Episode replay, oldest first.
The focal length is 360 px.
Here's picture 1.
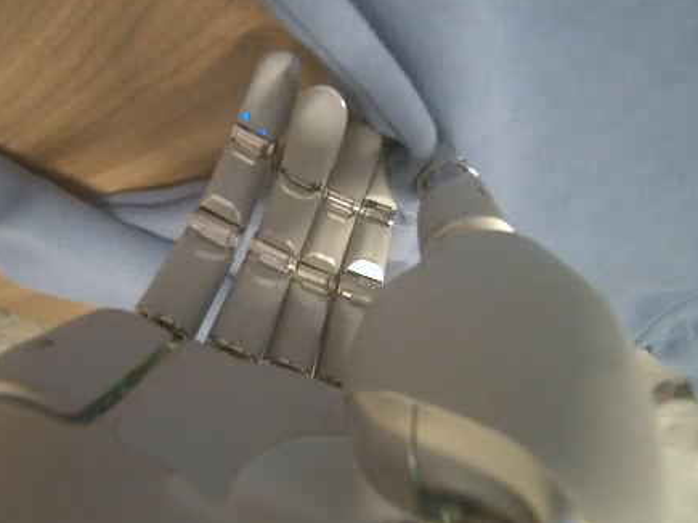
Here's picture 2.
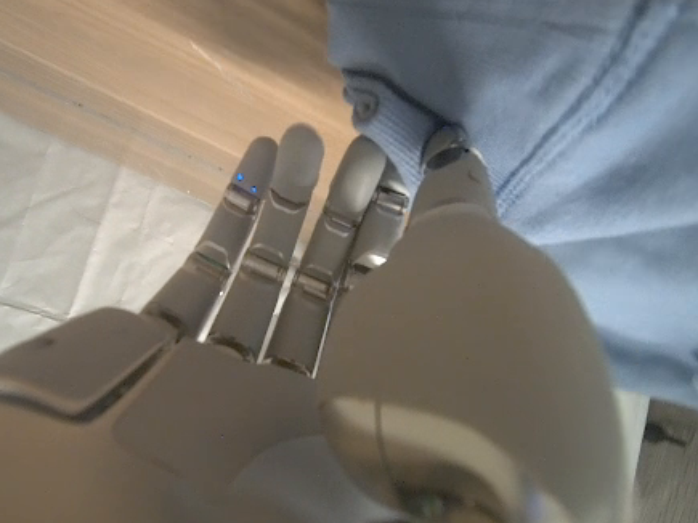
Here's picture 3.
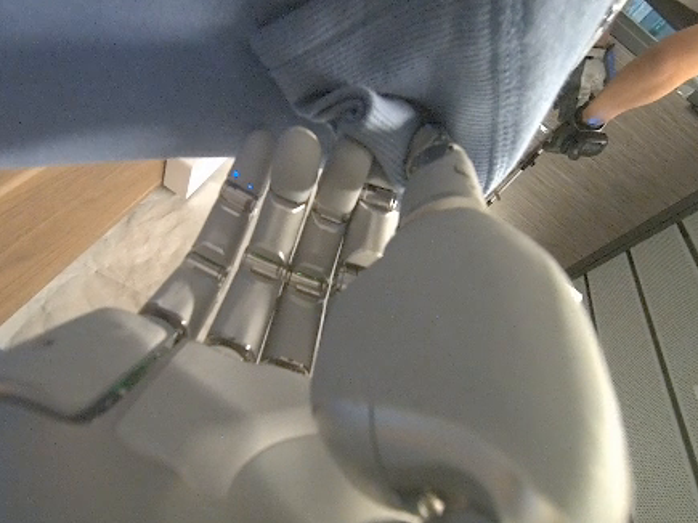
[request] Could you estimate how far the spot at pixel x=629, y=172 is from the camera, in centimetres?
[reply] 161.7 cm
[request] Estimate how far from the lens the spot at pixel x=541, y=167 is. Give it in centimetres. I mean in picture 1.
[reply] 19.0 cm
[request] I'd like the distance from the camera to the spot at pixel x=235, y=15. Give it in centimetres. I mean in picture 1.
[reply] 12.0 cm
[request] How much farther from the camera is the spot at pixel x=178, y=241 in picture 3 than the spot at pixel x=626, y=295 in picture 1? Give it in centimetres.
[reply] 20.8 cm
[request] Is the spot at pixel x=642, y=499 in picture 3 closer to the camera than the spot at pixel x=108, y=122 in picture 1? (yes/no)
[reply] no
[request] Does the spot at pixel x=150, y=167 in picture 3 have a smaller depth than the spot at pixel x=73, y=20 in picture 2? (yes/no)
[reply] no
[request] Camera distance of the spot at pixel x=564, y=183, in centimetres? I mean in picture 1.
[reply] 20.1 cm
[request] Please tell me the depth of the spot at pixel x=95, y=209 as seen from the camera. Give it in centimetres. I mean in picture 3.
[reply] 41.9 cm
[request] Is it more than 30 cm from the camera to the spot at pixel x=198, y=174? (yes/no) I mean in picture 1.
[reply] no
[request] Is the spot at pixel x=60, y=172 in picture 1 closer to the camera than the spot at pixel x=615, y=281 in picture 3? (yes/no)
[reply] yes
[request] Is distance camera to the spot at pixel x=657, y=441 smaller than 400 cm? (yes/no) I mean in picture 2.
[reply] yes
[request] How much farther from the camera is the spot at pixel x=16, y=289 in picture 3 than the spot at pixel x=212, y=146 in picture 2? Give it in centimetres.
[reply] 5.3 cm
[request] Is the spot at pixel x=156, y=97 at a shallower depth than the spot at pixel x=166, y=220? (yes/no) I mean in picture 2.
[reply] yes
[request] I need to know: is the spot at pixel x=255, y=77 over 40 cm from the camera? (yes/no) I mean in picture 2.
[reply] no
